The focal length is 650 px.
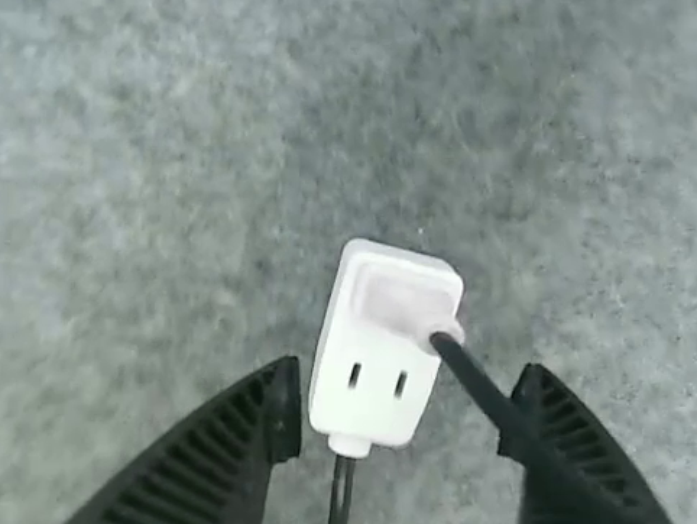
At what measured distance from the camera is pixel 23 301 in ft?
0.562

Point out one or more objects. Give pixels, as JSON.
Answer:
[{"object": "lone socket", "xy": [378, 348]}]

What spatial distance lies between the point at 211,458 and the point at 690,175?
14.5cm

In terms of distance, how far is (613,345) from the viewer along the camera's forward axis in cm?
18.5

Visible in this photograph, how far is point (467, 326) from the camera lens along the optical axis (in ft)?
0.595

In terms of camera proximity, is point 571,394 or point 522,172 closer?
point 571,394

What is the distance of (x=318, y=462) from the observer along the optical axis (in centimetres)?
18.6

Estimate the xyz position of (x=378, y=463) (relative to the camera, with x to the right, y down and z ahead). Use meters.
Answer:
(0.008, 0.058, 0.187)

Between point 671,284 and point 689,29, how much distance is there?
0.067 meters

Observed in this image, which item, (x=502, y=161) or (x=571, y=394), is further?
(x=502, y=161)

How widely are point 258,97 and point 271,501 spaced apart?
0.367ft

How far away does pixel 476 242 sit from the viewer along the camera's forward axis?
177mm

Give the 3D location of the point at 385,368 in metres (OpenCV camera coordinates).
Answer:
(0.007, 0.021, 0.128)

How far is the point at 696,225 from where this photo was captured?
7.06 inches

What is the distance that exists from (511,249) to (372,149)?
46mm

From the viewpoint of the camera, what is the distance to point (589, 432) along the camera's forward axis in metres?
0.106

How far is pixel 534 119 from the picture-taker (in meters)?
0.172
